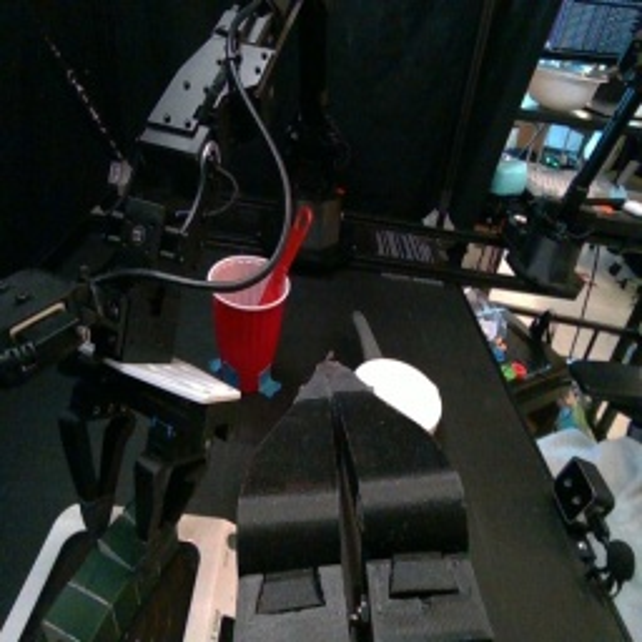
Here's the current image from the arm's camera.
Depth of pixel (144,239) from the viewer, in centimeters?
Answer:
25.6 centimeters
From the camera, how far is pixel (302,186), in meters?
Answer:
0.718 meters
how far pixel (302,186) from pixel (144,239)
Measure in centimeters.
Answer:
49.1 centimeters
